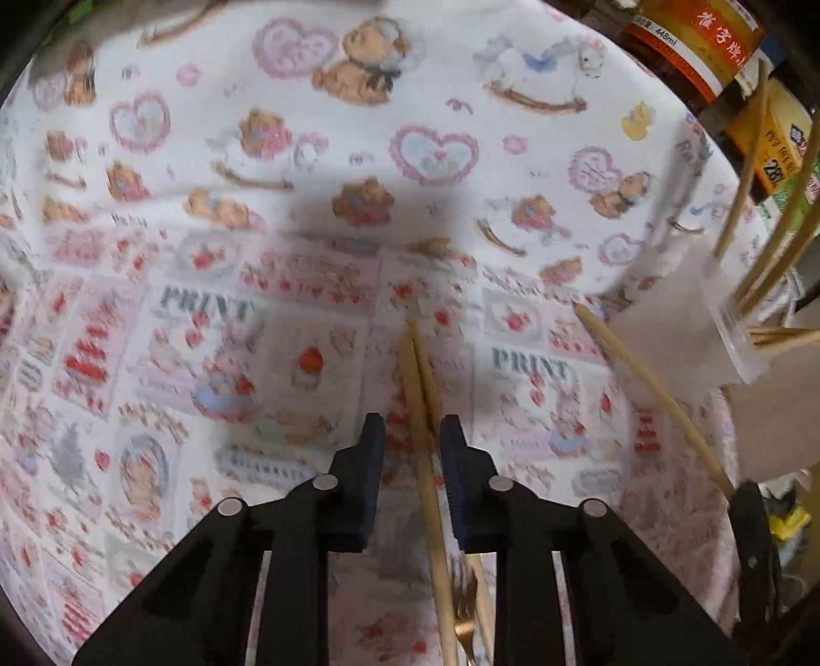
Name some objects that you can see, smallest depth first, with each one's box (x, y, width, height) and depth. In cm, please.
wooden chopstick: [408, 320, 87, 346], 13.9 cm
wooden chopstick: [398, 336, 61, 330], 14.0 cm

